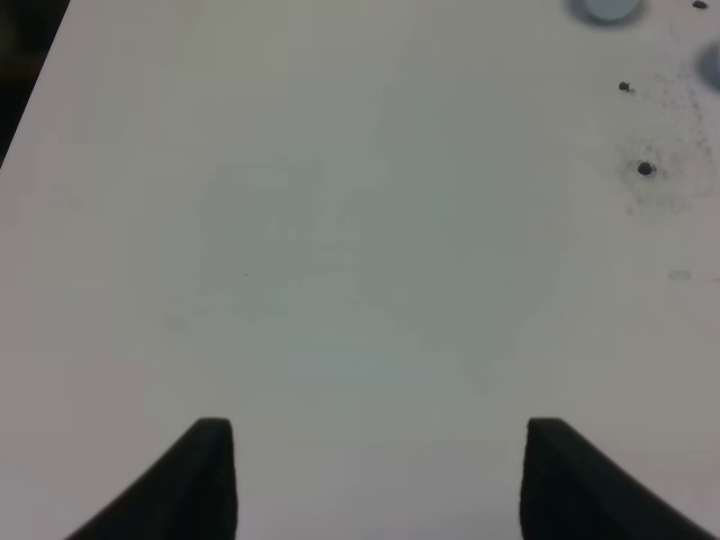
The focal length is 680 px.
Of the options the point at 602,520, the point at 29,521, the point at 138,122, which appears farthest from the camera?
the point at 138,122

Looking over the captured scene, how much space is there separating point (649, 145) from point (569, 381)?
0.604 ft

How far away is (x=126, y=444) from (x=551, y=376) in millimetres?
226

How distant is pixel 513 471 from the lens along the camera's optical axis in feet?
1.113

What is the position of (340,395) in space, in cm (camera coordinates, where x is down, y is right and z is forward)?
(6.5, -1.4, 36.5)

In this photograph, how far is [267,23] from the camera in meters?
0.540

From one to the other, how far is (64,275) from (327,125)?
0.646 ft

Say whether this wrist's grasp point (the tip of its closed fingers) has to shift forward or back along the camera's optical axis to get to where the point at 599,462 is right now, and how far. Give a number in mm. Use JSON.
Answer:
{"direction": "back", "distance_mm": 20}

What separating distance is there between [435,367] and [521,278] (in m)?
0.077

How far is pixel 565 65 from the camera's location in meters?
0.498

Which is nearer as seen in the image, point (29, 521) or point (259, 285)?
point (29, 521)

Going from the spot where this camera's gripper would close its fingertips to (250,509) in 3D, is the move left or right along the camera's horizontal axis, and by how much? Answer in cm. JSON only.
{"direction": "left", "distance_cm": 6.0}

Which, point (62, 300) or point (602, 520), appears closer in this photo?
point (602, 520)

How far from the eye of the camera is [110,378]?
37.7cm

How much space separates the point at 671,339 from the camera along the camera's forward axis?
14.77 inches

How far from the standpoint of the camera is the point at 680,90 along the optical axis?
1.568ft

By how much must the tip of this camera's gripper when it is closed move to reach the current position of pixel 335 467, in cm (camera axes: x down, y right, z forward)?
(6.7, -1.9, 22.1)

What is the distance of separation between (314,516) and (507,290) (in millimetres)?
165

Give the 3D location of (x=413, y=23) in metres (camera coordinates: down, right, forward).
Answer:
(-0.195, 0.036, 0.532)

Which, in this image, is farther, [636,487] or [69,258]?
[69,258]

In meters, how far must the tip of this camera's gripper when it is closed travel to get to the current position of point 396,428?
0.236

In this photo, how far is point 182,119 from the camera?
0.486 meters

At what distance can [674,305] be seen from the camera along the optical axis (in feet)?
1.268

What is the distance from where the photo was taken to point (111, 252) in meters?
0.425

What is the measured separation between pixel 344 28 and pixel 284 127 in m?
0.111

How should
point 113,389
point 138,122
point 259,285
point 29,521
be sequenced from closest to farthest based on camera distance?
point 29,521 → point 113,389 → point 259,285 → point 138,122

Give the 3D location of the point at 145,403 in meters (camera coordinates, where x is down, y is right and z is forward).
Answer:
(0.069, -0.118, 0.368)
